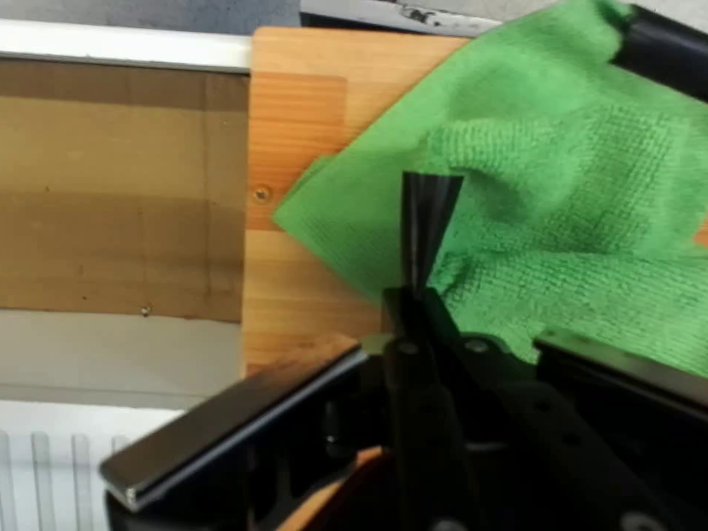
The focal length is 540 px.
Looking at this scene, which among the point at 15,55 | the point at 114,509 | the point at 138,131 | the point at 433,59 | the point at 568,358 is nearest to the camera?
the point at 114,509

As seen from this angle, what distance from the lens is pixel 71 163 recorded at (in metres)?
0.30

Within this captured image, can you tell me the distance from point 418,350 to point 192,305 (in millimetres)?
240

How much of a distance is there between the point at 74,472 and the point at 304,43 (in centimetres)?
22.7

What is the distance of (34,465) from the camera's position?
255 mm

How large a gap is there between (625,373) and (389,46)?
0.477ft

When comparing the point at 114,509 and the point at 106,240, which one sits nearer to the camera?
the point at 114,509

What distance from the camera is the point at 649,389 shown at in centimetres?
11.3

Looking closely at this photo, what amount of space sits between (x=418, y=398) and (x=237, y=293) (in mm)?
249

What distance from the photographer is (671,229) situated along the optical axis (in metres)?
0.21

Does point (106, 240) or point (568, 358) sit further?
point (106, 240)

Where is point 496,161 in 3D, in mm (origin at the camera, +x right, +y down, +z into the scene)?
(50, -37, 195)

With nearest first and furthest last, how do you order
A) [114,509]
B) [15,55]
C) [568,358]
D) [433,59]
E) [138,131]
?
[114,509], [568,358], [433,59], [15,55], [138,131]

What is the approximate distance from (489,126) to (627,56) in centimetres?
5.7

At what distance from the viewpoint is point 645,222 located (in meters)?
0.21

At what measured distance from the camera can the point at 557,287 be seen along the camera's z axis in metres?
0.21

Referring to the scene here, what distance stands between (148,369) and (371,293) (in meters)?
0.13

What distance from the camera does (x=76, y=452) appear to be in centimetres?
25.5

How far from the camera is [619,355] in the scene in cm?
12.7

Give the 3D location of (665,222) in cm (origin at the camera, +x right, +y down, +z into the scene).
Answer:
(11.7, -1.6, 21.1)

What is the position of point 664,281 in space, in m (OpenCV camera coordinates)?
(0.118, 0.006, 0.214)

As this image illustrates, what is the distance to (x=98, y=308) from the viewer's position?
333 millimetres

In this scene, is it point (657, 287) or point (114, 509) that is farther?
point (657, 287)
